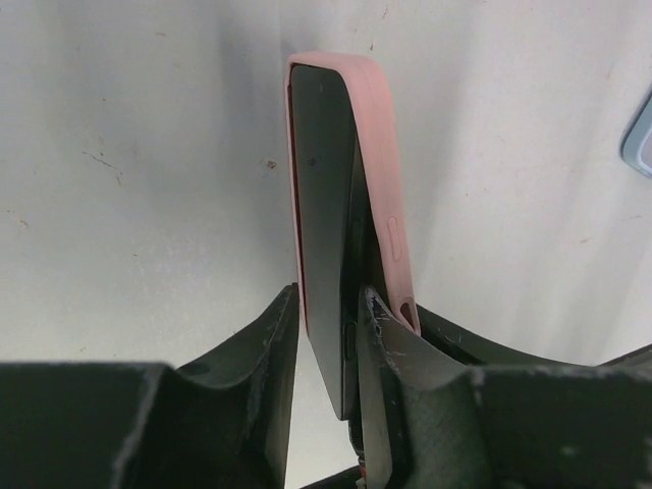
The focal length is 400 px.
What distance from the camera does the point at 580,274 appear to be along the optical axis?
329mm

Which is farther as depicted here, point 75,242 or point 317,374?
point 317,374

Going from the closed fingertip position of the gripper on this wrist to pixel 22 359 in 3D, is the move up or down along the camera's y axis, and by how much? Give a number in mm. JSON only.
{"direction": "down", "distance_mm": 32}

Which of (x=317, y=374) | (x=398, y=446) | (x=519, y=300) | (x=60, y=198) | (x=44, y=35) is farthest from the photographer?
(x=519, y=300)

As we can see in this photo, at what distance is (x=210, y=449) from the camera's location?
2.11 inches

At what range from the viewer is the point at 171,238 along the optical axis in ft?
0.590

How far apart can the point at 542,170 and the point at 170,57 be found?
0.229m

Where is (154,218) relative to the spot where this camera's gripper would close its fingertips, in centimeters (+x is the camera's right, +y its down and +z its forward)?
(-7.5, -3.0, 2.3)

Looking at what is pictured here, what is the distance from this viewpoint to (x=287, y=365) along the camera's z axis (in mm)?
112

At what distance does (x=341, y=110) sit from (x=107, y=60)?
90mm

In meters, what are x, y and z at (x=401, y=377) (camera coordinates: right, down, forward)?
(0.012, 0.021, 0.065)

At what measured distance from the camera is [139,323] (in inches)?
7.51

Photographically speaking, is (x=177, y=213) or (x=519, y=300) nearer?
(x=177, y=213)

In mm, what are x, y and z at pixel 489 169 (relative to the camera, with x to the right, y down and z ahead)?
(97, -47, 240)

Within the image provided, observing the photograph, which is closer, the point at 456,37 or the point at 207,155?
the point at 207,155

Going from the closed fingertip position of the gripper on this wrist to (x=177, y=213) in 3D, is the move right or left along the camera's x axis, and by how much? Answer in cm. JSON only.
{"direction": "left", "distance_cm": 6.6}

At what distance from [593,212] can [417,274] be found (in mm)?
159

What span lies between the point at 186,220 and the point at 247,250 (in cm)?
3.3

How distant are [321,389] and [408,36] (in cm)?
21.2

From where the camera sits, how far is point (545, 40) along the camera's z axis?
21.6cm

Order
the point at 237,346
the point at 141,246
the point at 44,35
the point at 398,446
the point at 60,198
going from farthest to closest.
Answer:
the point at 141,246 → the point at 60,198 → the point at 44,35 → the point at 237,346 → the point at 398,446

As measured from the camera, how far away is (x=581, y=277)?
33.2 centimetres

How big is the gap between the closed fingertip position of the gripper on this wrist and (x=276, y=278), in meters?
0.068

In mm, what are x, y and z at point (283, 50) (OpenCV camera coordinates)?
(-19, -82, 165)

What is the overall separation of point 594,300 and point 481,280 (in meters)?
0.154

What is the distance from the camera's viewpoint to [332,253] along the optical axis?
154mm

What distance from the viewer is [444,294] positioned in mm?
271
